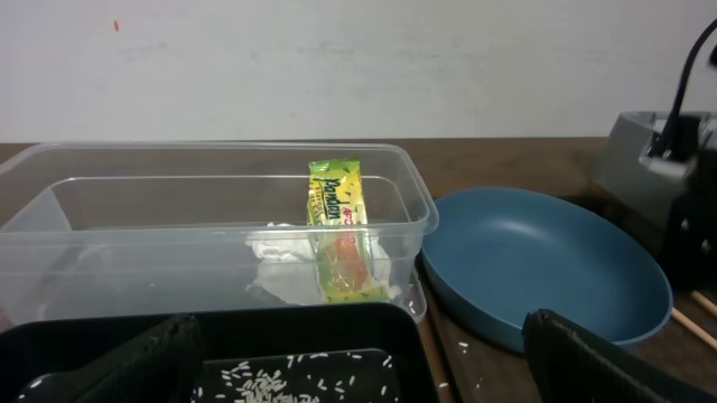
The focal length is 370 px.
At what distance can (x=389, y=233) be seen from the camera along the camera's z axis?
0.24 m

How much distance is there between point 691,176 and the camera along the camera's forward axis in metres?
0.28

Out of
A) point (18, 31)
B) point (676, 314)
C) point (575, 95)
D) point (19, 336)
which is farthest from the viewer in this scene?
point (575, 95)

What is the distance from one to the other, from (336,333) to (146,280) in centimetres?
13.5

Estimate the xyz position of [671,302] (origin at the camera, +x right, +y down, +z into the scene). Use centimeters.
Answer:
(22.8, 7.4, 26.5)

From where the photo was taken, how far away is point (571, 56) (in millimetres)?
609

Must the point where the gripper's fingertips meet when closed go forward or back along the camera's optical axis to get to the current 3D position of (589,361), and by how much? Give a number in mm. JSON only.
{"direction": "back", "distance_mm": 25}

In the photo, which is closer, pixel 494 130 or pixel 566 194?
pixel 566 194

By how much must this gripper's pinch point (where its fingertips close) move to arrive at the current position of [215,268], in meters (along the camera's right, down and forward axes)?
(-0.097, 0.011, 0.148)

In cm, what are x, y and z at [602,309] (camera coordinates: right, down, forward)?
(20.5, 9.2, 30.8)

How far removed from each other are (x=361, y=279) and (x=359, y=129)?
381mm

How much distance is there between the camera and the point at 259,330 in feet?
0.82

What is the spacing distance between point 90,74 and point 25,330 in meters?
0.42

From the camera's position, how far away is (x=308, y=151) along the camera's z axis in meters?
0.33

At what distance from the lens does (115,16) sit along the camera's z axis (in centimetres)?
47.5

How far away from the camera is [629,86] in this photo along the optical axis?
0.66 meters

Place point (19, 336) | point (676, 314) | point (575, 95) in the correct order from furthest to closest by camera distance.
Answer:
1. point (575, 95)
2. point (676, 314)
3. point (19, 336)

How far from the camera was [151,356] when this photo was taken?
73mm

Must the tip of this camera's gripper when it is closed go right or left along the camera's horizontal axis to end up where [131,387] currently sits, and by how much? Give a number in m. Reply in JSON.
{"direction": "left", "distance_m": 0.042}

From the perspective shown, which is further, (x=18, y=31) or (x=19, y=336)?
(x=18, y=31)

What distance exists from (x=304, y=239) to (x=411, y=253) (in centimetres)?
7.8

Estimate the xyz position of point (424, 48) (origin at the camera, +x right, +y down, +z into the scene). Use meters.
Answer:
(0.097, -0.237, 0.562)

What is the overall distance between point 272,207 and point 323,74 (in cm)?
27.7

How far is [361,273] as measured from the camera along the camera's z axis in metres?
0.27

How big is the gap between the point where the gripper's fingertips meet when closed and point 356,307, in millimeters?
165

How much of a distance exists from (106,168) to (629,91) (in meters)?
0.81

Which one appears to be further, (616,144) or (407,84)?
(407,84)
